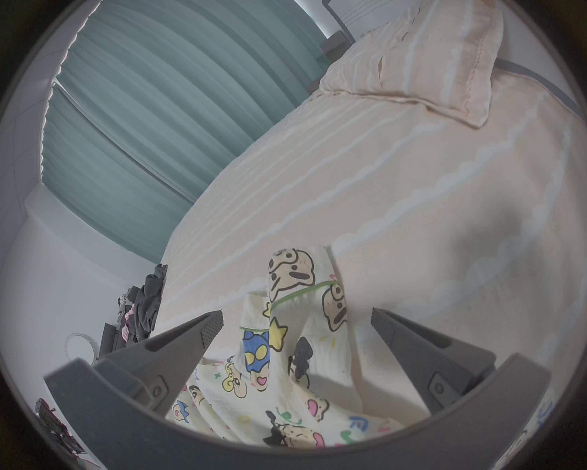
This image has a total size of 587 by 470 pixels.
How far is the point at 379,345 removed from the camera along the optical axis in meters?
0.08

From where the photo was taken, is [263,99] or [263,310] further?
[263,99]

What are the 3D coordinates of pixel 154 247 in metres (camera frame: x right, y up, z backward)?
(-1.933, -0.169, -1.749)

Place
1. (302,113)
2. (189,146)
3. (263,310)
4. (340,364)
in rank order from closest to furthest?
(340,364) < (263,310) < (302,113) < (189,146)

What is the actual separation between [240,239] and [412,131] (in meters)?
0.31

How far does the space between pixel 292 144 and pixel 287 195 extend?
8.48 inches

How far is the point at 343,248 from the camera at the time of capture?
0.464ft

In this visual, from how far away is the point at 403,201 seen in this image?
0.12 meters

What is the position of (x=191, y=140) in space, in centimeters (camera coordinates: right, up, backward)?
(-81.0, 74.8, -101.0)

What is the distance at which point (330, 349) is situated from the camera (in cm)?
9.1

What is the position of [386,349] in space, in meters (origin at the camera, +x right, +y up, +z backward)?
(0.061, -0.075, -0.079)

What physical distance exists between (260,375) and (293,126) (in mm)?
630

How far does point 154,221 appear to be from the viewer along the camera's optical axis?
58.27 inches

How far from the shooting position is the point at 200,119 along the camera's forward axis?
91.3 cm

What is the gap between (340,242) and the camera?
0.15m

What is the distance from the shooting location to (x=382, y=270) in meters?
0.11

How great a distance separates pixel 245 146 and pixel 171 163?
0.69 meters

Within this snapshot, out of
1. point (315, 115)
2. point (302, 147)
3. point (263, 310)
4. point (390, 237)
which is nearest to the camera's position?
point (390, 237)

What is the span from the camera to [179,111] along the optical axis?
2.696 ft

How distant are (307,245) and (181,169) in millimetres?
1518

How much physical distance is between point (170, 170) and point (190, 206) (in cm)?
41.7

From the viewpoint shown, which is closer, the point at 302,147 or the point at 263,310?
the point at 263,310

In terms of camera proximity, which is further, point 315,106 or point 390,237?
point 315,106
